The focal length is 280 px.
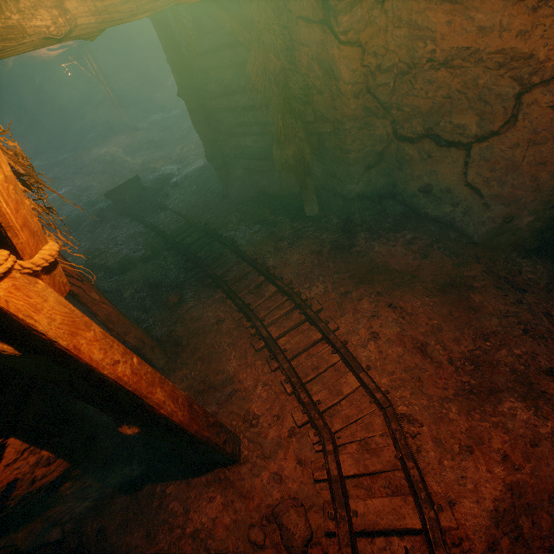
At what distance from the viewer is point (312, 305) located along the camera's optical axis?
13.9ft

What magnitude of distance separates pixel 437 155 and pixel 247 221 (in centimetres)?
401

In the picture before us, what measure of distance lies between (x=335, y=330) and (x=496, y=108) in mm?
3471

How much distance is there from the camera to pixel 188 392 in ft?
13.0

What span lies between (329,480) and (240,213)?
5.78 metres

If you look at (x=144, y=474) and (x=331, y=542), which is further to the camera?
(x=144, y=474)

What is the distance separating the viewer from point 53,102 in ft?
69.2

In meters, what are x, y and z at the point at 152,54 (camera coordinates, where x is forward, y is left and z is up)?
(17.73, 7.95, 14.22)

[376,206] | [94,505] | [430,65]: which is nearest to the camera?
[94,505]

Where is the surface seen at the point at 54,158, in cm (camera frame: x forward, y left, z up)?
(1891, 1521, 806)

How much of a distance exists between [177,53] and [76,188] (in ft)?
32.3

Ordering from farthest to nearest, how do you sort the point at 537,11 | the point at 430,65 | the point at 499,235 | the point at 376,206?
the point at 376,206
the point at 499,235
the point at 430,65
the point at 537,11

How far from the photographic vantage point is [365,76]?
4.10m

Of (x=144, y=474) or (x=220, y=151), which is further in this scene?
(x=220, y=151)

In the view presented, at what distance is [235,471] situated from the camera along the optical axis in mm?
3066

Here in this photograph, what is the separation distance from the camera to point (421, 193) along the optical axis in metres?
4.94

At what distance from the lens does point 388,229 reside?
5.21m

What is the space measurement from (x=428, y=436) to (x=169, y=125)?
18785 mm

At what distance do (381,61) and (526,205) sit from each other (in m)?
2.80

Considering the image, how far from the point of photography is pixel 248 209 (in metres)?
7.03

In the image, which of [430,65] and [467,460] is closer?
[467,460]

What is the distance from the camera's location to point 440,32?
3.25 meters

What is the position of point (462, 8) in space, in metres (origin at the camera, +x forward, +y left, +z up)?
(3.02, -2.02, 2.93)
